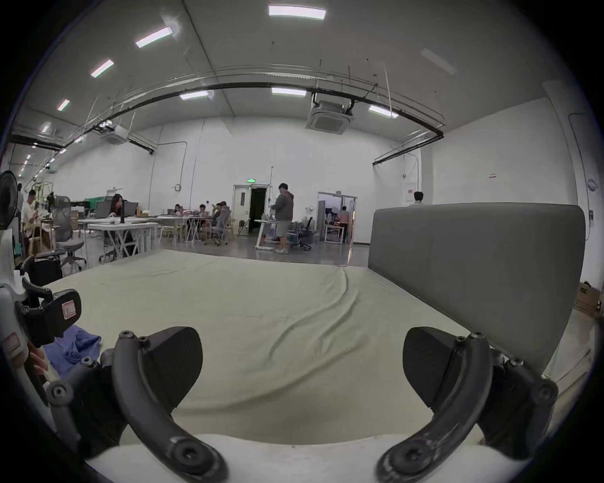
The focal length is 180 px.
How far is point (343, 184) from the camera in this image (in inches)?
283.69

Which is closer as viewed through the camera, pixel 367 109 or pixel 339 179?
pixel 367 109

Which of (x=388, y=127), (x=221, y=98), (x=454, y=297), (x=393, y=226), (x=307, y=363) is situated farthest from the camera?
(x=388, y=127)

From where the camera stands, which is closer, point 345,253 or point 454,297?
point 454,297

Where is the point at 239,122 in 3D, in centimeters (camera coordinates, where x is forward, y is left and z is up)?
(637.9, 272.5, 518.5)

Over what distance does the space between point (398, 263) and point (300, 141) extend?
723.1 cm

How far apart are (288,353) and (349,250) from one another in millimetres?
5663

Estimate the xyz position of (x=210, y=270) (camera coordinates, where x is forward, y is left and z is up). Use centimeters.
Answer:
(100.4, 56.0, -18.0)

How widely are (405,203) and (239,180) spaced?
743.0cm

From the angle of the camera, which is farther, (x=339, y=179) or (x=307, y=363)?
(x=339, y=179)

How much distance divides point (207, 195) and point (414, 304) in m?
7.72

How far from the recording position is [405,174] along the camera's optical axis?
7.19m

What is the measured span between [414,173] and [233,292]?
8.54 m

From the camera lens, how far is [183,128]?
600.7cm

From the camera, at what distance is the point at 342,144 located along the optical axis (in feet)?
22.79

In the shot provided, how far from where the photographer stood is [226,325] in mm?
506

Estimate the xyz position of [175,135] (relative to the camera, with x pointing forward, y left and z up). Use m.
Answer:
(6.003, 5.894, 4.988)

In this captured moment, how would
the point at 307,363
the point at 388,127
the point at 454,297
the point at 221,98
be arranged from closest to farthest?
the point at 307,363 → the point at 454,297 → the point at 221,98 → the point at 388,127

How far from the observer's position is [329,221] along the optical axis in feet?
24.58

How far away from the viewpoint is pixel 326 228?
289.82 inches

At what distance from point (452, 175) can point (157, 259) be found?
8.52m

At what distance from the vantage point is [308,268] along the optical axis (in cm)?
132.5

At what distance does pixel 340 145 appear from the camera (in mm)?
6952
